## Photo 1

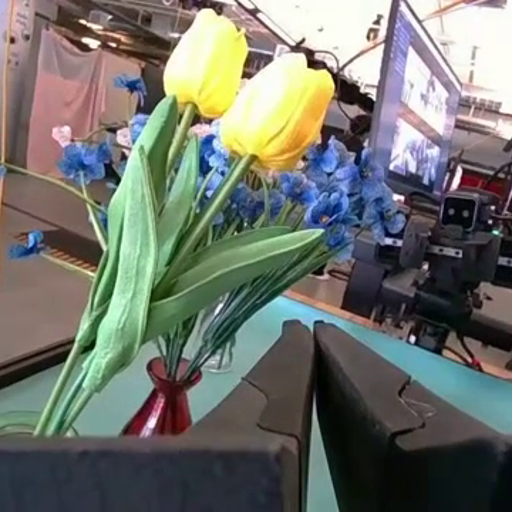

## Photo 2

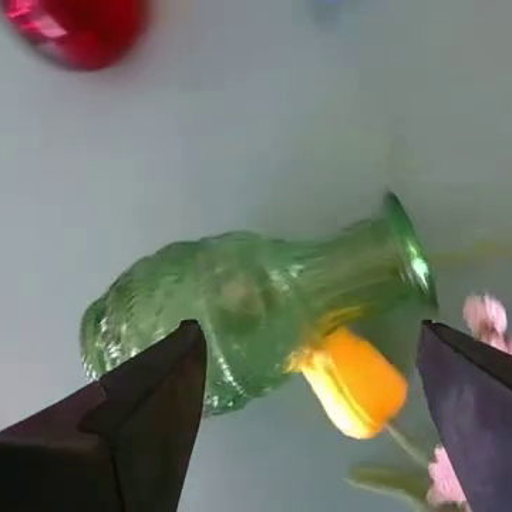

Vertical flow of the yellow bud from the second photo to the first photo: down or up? up
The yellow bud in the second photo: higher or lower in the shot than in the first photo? lower
